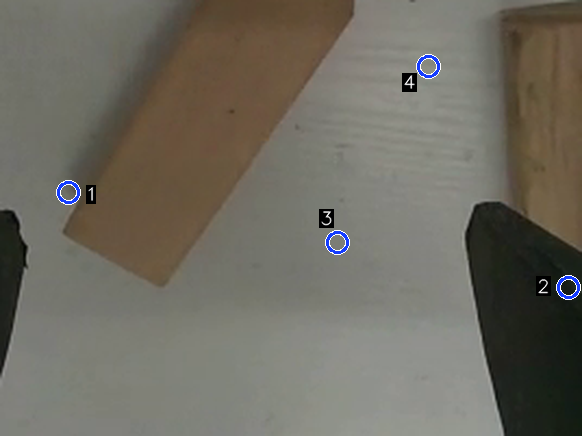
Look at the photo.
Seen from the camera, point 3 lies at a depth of 9.0 inches.
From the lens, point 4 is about 7.9 inches away.
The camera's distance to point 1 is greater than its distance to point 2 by 4.8 inches.
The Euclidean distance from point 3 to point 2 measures 5.0 inches.
